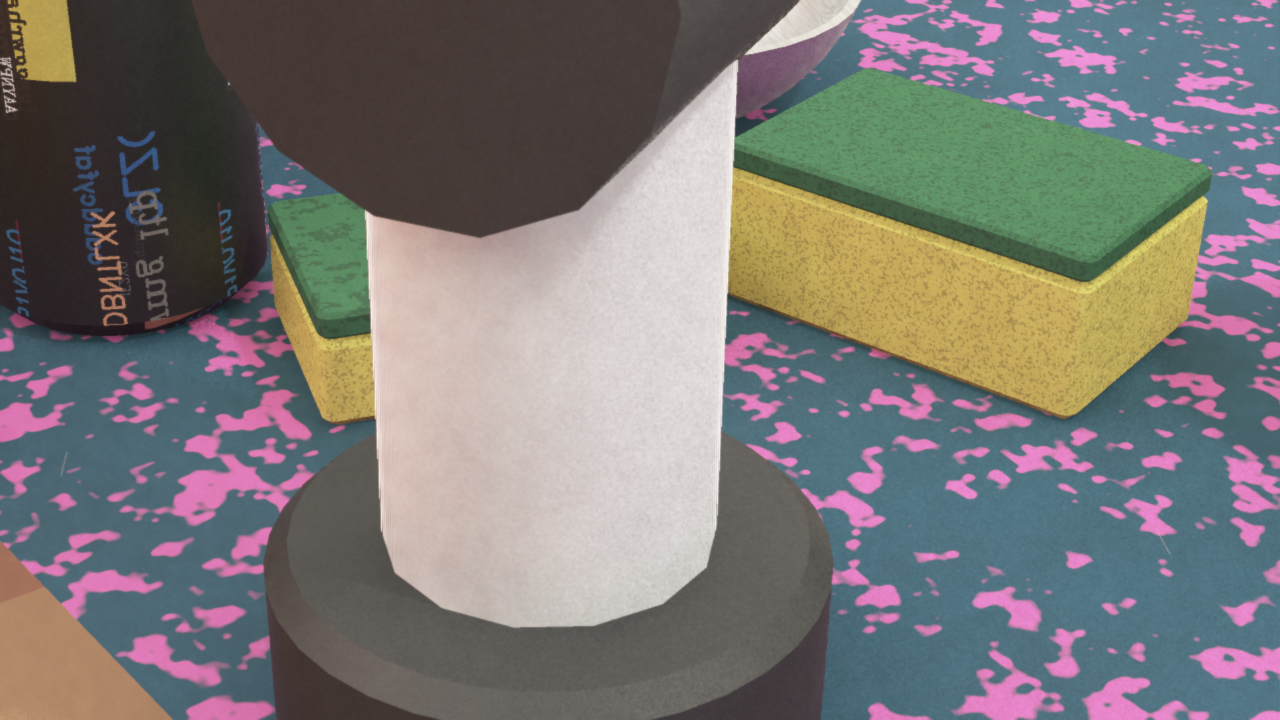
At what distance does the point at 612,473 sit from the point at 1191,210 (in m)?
0.201

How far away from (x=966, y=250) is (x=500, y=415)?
16.7 centimetres

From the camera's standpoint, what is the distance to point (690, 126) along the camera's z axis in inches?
11.34

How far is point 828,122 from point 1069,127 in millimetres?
55

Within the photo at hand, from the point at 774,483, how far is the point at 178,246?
0.163 meters

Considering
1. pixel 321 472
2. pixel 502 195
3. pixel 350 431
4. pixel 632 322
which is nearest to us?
pixel 502 195

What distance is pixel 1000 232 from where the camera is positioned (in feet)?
1.417

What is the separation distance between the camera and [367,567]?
33.2 centimetres

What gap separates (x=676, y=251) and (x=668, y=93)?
4.3 cm

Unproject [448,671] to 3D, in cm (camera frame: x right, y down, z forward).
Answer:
(-2.8, 4.6, 30.9)

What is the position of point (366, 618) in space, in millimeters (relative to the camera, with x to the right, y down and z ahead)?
(-41, 39, 320)

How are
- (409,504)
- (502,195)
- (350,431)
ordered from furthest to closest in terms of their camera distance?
(350,431) > (409,504) > (502,195)

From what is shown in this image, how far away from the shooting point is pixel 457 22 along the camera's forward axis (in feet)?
0.853

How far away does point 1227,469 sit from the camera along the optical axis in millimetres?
427

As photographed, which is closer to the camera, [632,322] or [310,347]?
[632,322]

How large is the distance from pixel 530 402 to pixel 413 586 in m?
0.045

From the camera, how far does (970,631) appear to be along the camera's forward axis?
0.378 metres

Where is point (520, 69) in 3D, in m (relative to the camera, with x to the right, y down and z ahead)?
(-0.015, -0.036, 0.259)

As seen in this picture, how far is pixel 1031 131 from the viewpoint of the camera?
47.6 centimetres

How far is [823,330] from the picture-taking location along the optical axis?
0.474 meters

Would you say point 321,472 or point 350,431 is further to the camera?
point 350,431

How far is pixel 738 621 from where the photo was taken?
321 mm

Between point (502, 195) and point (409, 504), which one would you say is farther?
point (409, 504)
